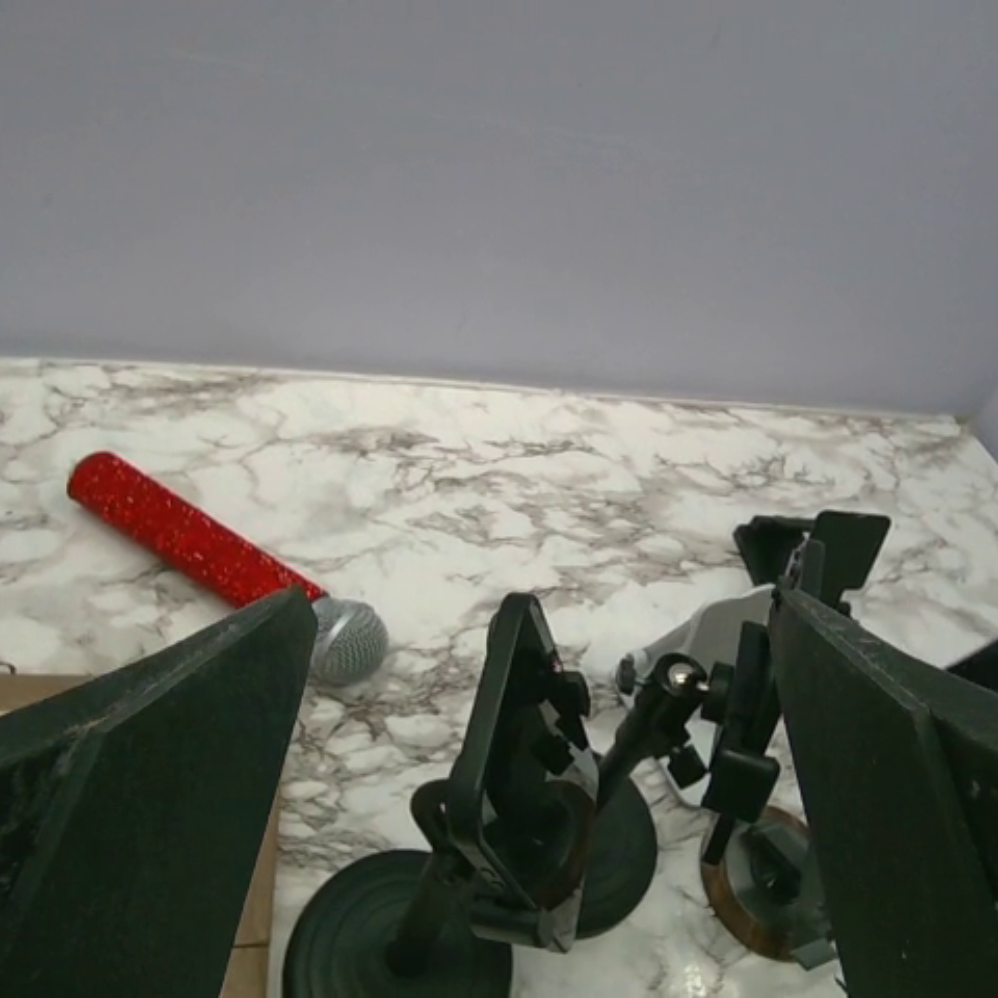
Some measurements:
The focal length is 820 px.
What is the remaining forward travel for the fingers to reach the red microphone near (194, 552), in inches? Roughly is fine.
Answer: Looking down the gripper's axis, the fingertips are behind the red microphone near (194, 552) by 9 inches.
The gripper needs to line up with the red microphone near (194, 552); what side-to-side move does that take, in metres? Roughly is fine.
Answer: The left/right gap between the gripper fingers and the red microphone near (194, 552) measures 0.23 metres left.
